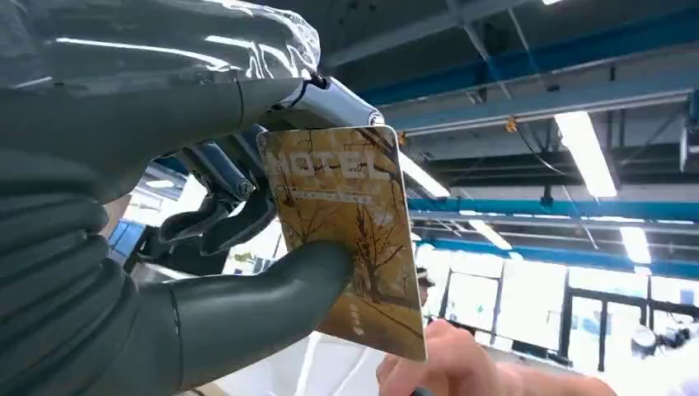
Estimate the depth separation of the spot at pixel column 176, row 260 relative to the spot at pixel column 324, row 342. Use a full sentence.
Answer: In this image, the spot at pixel column 176, row 260 is behind the spot at pixel column 324, row 342 by roughly 0.47 m.
Work out how far the spot at pixel column 176, row 260 is from the spot at pixel column 324, row 342. Use a full sentence.
Answer: The Euclidean distance from the spot at pixel column 176, row 260 to the spot at pixel column 324, row 342 measures 0.65 m.
